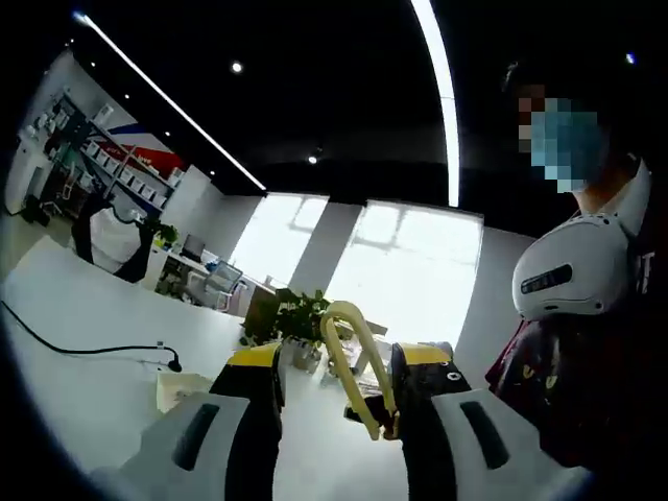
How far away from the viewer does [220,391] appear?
61 mm

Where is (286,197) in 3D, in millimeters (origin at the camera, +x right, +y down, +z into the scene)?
(-1020, -947, 3987)

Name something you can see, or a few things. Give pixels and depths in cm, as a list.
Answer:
- plant (303,313): 92.4 cm

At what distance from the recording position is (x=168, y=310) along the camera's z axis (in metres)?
0.670

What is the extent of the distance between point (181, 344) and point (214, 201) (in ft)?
16.462

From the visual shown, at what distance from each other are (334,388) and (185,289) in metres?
2.299

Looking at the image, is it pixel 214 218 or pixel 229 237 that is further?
pixel 214 218

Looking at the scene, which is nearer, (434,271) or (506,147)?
(506,147)

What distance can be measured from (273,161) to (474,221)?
10.330ft

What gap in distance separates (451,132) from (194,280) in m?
3.109

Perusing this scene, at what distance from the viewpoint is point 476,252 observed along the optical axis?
2.265 metres

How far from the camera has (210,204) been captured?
14.724ft

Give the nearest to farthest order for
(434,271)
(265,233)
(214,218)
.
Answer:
(434,271) < (265,233) < (214,218)

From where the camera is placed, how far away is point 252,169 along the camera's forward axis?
3.789m

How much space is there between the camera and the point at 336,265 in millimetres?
2886

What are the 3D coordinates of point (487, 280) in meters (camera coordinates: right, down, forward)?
(1.663, 0.364, 2.059)

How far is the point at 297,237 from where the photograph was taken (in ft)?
11.293

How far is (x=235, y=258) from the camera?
3.852 meters
